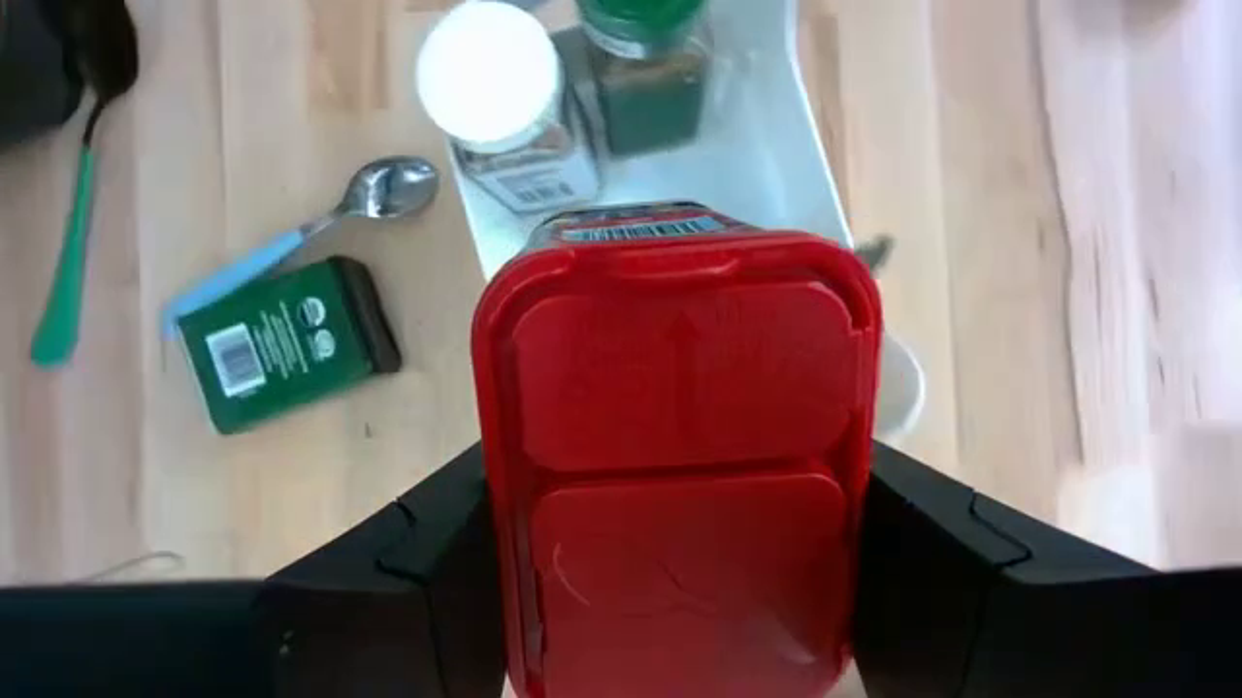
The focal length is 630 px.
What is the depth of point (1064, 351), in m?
0.29
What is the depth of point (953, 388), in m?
0.29
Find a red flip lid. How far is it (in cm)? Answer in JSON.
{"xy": [668, 456], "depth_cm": 6.8}
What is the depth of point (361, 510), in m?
0.31
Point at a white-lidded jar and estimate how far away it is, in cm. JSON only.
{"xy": [486, 70], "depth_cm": 19.4}
